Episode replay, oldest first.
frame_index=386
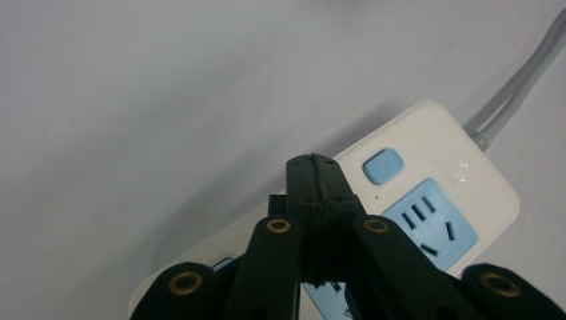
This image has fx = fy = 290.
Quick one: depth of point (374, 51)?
About 186 mm.
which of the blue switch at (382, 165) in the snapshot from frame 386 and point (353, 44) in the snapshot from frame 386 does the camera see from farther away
Point (353, 44) in the snapshot from frame 386.
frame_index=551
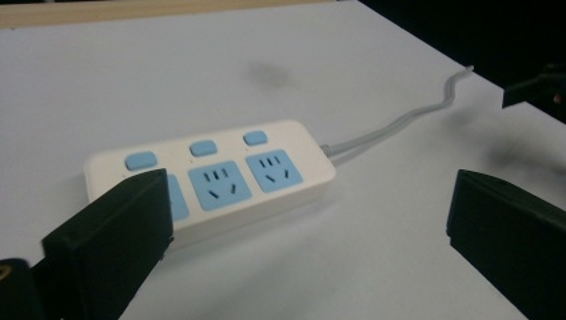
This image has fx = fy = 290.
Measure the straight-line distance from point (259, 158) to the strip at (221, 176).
About 34 mm.
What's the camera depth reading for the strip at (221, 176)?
About 196 mm.
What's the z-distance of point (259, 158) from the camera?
About 216 mm.
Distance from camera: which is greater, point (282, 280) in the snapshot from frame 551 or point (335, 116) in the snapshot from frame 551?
Point (335, 116) in the snapshot from frame 551.
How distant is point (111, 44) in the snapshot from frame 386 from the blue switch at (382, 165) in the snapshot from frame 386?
About 160 mm.
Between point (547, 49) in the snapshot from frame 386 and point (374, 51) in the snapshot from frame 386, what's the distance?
About 134 mm.
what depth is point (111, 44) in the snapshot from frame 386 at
About 162 mm.
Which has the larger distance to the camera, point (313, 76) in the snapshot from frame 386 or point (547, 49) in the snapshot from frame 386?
Point (547, 49) in the snapshot from frame 386.
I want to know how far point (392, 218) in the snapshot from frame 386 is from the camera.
About 123 mm.
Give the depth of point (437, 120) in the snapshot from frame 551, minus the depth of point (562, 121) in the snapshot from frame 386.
186 mm.
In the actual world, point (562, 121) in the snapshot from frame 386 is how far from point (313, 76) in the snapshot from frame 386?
About 169 mm.
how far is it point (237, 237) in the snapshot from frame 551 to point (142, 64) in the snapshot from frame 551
About 215 mm.
